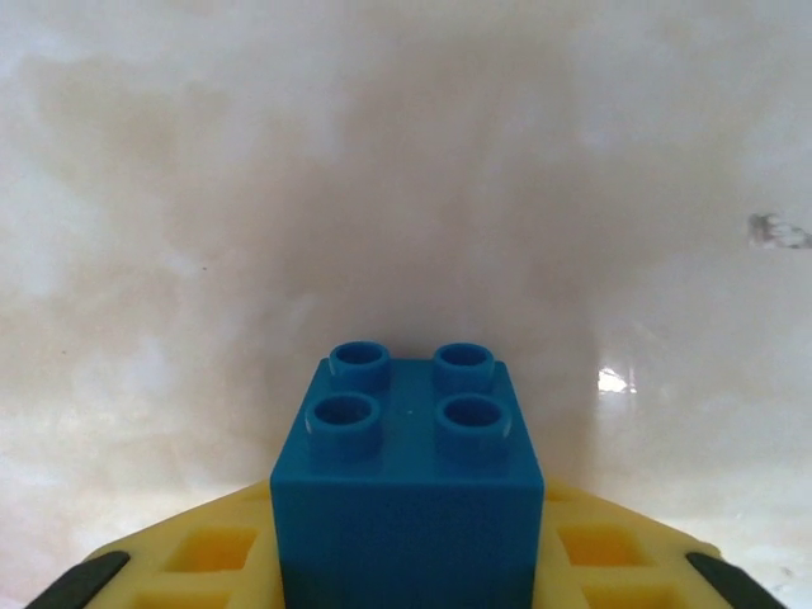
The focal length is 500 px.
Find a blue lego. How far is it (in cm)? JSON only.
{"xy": [407, 482], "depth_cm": 5.8}
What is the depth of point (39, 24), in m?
0.075
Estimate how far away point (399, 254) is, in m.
0.082
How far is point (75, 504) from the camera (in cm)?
10.6
